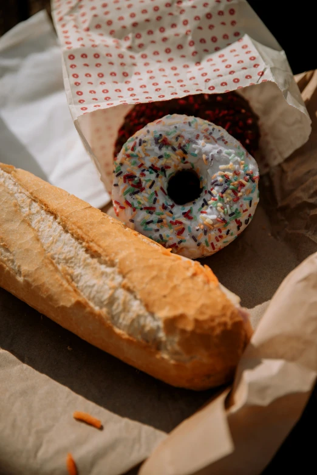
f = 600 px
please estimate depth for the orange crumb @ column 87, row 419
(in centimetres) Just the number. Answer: 32
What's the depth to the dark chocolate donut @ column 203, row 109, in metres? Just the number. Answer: 0.40
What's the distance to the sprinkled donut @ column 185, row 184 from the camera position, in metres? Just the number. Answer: 0.39
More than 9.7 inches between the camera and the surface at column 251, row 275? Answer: Yep
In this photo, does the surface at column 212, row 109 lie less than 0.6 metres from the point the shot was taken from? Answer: Yep
